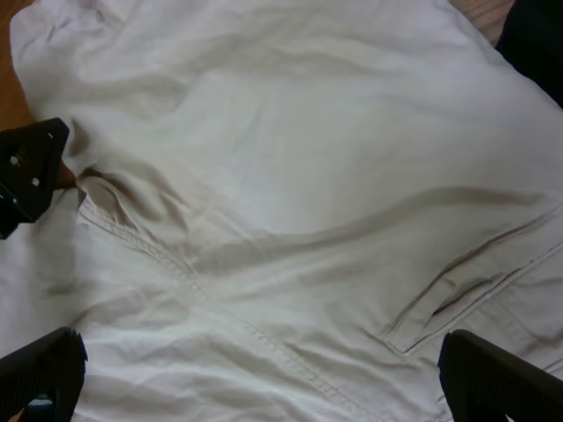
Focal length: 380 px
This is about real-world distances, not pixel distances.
Point [24, 335] lies at a distance from point [237, 319] of about 30.7 centimetres.
Point [156, 230] lies at a distance from point [476, 286] of about 26.5 centimetres.
Point [79, 149] lies at a distance from point [473, 378] of about 38.5 centimetres.
Point [79, 149] appears at a camera distance of 36.7 centimetres.
The distance from the camera to point [235, 181] comes out to 31.2 centimetres.
The scene depth at point [24, 335] is 44.9 centimetres.
The distance from the camera to point [473, 378] is 8.4 centimetres.
Of point [156, 230] and point [476, 286], the more remote from the camera is point [156, 230].
